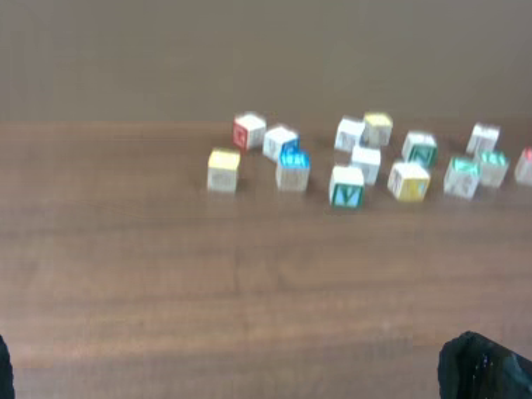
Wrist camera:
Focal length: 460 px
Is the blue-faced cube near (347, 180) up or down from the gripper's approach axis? down
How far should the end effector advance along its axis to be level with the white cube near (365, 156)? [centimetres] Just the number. 40.1
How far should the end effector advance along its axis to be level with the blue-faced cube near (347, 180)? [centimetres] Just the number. 34.9
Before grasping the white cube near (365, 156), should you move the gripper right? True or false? true
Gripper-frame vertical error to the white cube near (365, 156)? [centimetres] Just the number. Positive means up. -11.2
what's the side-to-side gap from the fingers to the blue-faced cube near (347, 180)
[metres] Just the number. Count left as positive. -0.115
